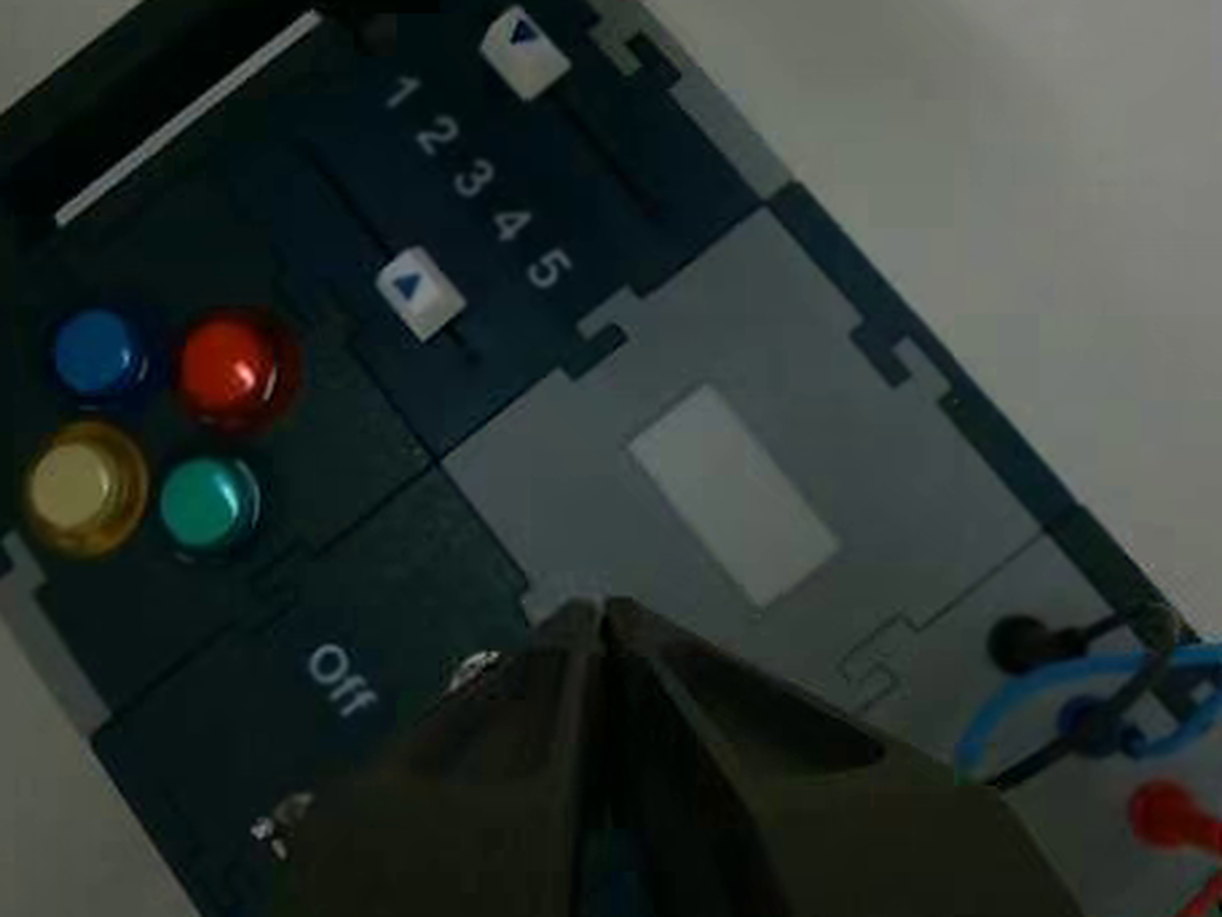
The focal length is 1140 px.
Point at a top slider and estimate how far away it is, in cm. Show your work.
Location: (523, 49)
Endpoints: (493, 23), (551, 87)
Size in the image = √((551 - 493)² + (87 - 23)²) = 86 px
Actual size ≈ 2.1 cm
Distance = focal length × actual size / size in the image = 1140 × 2.1 / 86 = 27.8 cm
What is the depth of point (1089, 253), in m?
0.346
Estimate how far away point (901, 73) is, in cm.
35.9
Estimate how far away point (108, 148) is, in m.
0.309
